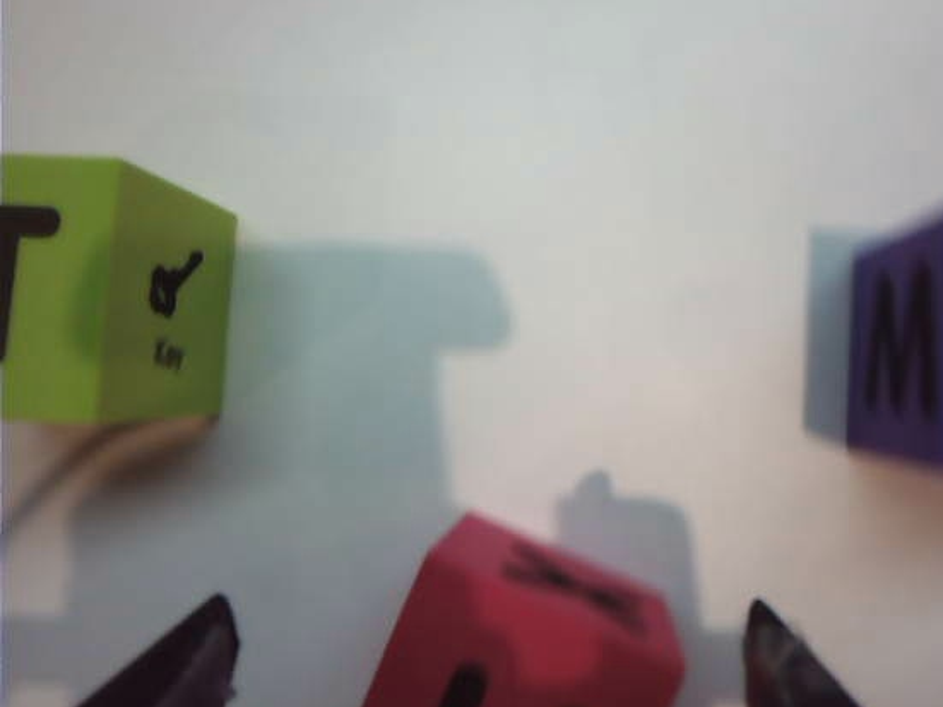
For alignment with the lime green block located at column 120, row 297, how much vertical motion in the tool frame does the gripper need? Answer: 10 mm up
Tell me the sideways offset of the lime green block located at column 120, row 297 relative to the end effector. Answer: 76 mm to the left
In the direction the gripper is pointing, how far off is the lime green block located at column 120, row 297? Answer: About 67 mm
How far does the hand have to reach forward to get level with the red block located at column 519, row 632? Answer: About 29 mm
